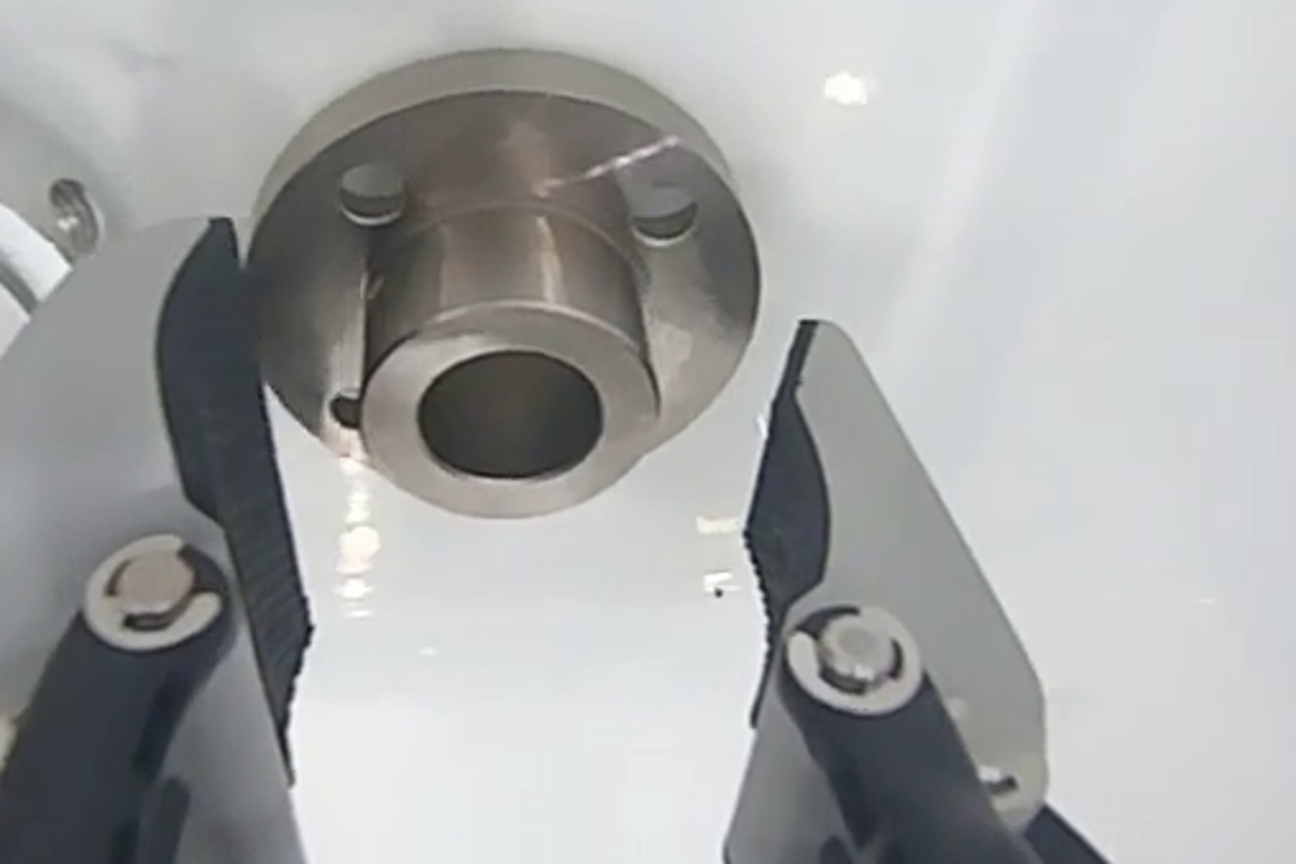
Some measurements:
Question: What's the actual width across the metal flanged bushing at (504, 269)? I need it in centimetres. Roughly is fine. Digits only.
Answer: 5

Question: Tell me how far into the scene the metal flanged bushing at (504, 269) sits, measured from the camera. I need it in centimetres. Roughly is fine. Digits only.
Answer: 11

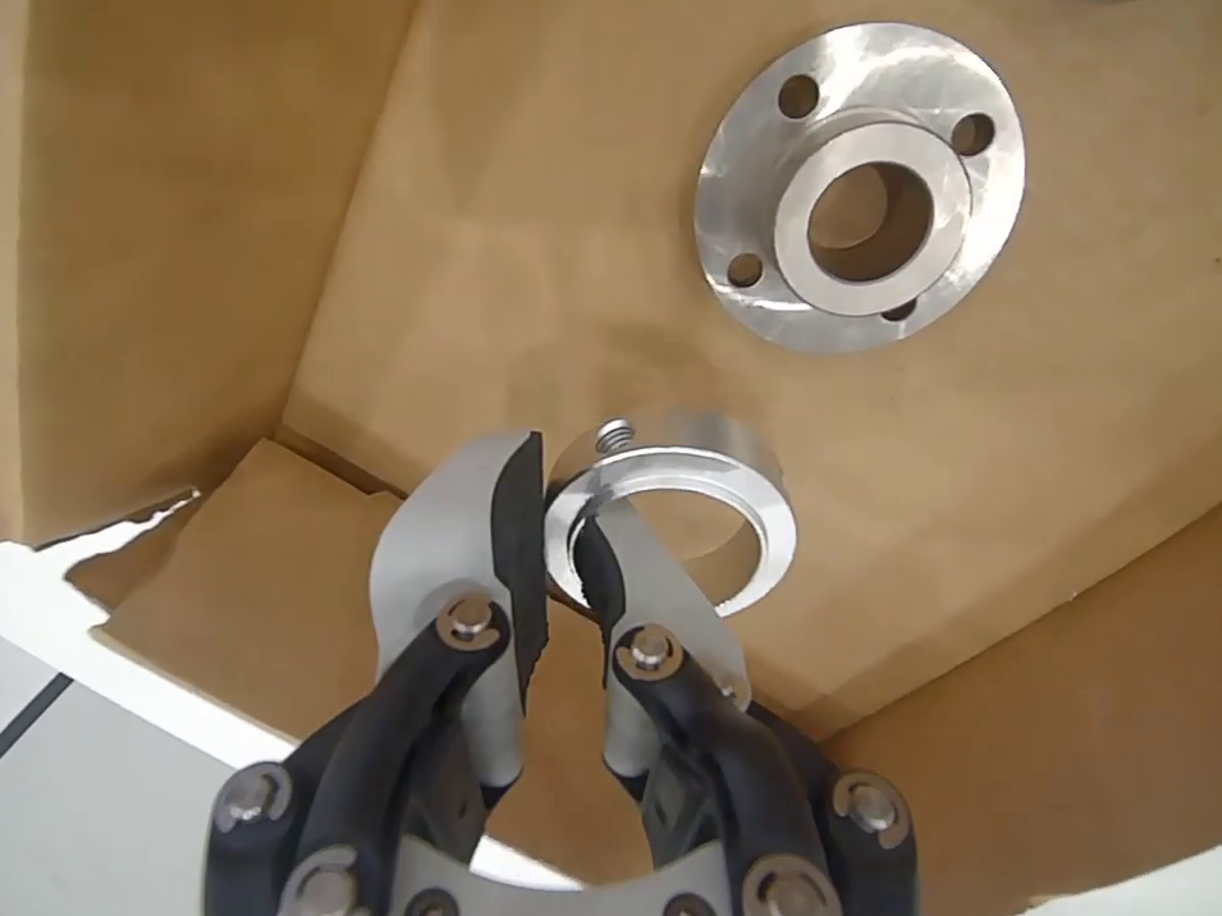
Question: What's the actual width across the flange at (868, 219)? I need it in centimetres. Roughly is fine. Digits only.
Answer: 5

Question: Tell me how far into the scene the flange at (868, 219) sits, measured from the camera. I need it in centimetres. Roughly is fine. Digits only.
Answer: 11

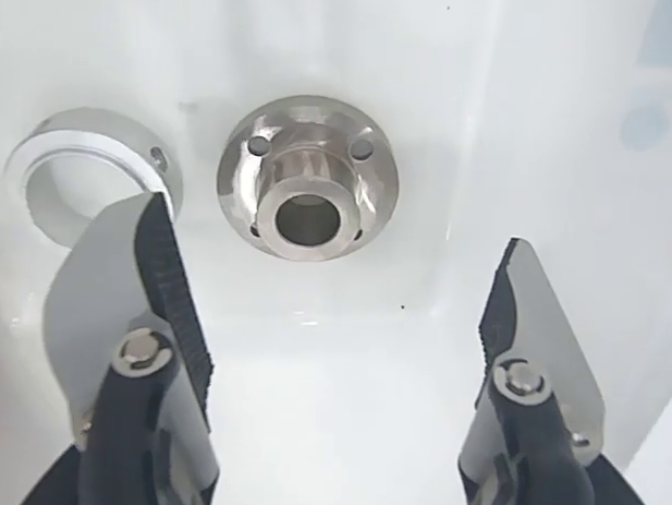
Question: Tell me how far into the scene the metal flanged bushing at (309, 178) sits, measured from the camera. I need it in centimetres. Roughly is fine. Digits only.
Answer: 14

